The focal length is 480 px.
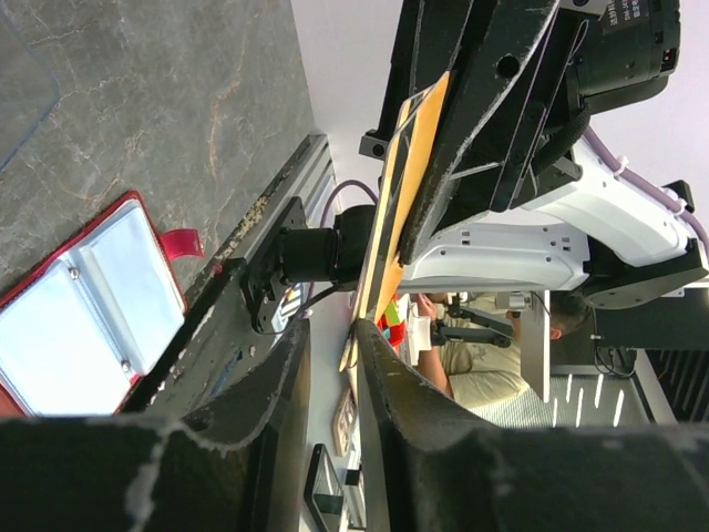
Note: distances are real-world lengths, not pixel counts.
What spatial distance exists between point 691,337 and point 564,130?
2.779ft

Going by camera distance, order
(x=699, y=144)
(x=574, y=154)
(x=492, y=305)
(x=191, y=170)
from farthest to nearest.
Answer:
1. (x=492, y=305)
2. (x=699, y=144)
3. (x=191, y=170)
4. (x=574, y=154)

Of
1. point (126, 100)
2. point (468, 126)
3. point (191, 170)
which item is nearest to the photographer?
point (468, 126)

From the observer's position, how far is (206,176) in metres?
0.417

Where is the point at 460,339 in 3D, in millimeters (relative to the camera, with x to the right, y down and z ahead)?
(340, 237, 1557)

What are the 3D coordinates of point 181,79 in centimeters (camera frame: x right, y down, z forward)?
(-14.0, -15.1, 38.3)

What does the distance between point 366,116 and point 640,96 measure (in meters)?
0.512

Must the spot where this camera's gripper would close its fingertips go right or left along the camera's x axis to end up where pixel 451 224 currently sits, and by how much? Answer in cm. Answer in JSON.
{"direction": "right", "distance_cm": 4.6}

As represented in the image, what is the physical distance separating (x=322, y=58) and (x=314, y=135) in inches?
4.40

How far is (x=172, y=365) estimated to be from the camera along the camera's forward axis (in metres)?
0.360

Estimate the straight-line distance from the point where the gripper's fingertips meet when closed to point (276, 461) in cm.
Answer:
9.3

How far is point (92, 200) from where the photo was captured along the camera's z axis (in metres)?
0.285

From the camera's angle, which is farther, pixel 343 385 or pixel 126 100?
pixel 343 385

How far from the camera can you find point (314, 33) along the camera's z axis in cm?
68.6

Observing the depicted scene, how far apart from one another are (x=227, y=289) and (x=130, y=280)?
0.149 meters

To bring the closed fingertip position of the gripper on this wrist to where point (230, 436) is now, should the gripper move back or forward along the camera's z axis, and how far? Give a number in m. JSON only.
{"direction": "back", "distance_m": 0.083}

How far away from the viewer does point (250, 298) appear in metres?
0.479

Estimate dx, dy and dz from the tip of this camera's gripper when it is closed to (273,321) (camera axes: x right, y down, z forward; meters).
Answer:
(-0.084, 0.043, 0.382)

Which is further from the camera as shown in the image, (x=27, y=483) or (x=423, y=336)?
(x=423, y=336)

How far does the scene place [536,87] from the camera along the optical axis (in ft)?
0.679

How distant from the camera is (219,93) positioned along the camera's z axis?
0.446 metres

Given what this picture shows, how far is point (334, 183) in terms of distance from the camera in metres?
0.815

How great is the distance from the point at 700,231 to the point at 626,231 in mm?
90

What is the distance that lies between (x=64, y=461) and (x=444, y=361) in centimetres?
179.4

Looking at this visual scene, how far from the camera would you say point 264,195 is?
54.0cm

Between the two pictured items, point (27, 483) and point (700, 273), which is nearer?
point (27, 483)

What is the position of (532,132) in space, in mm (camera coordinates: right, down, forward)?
(76, -57, 208)
